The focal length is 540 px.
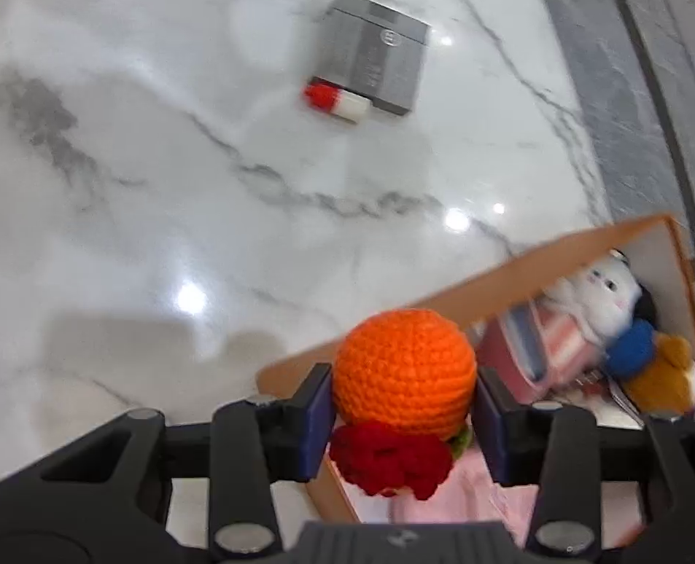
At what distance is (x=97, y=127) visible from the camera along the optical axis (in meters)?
0.335

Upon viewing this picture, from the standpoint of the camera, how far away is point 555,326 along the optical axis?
0.387m

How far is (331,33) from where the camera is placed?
15.06 inches

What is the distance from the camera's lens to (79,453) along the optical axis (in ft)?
0.262

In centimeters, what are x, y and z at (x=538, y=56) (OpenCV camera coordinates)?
(17.8, -21.4, 46.4)

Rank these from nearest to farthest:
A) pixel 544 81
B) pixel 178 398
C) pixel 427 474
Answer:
pixel 427 474 < pixel 178 398 < pixel 544 81

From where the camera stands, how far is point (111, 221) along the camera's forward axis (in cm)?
33.6

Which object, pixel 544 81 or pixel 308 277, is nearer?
pixel 308 277

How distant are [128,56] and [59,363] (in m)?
0.214

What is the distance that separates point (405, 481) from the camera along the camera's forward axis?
0.123 m

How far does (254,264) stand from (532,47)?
33.1 cm

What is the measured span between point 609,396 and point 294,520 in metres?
0.246

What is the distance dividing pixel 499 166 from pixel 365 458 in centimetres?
36.4

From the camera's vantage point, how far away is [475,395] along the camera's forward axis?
0.422 feet

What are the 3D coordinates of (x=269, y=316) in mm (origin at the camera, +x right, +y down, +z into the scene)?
(-53, 23, 366)

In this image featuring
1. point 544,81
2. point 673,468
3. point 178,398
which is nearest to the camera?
point 673,468

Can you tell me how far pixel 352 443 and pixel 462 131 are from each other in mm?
355

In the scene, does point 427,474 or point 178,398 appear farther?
point 178,398

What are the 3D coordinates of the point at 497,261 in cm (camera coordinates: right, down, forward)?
(12.0, -1.6, 42.8)

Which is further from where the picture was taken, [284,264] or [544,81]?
[544,81]

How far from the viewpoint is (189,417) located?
13.54 inches

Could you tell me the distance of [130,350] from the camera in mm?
335

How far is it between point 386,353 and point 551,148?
15.61 inches
